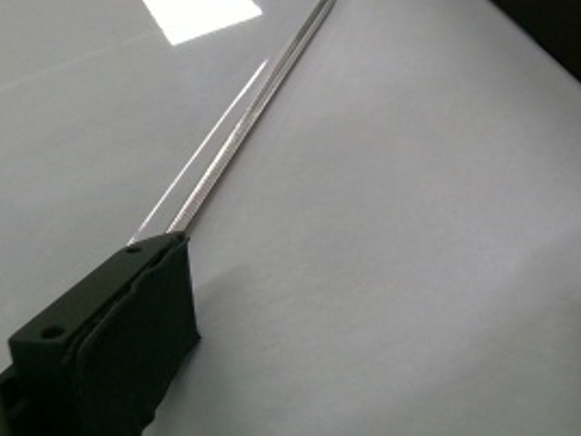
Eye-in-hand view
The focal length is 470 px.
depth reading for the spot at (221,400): 98 mm.
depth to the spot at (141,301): 74 mm.
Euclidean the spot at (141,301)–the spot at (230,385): 35 mm.
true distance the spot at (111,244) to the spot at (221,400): 47 mm.
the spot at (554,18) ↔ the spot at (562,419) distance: 105 mm.
